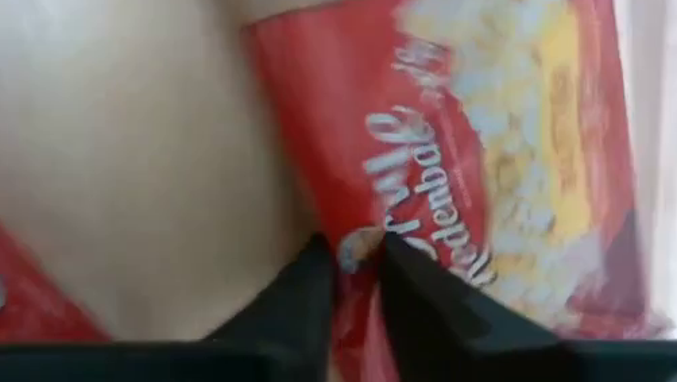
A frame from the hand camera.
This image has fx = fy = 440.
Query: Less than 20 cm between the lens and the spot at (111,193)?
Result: yes
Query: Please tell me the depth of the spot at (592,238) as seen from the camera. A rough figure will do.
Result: About 15 cm from the camera.
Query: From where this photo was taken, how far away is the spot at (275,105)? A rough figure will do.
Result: Roughly 9 cm.
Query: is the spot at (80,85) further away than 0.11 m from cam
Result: no
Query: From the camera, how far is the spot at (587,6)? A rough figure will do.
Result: The camera is 13 cm from the spot at (587,6).
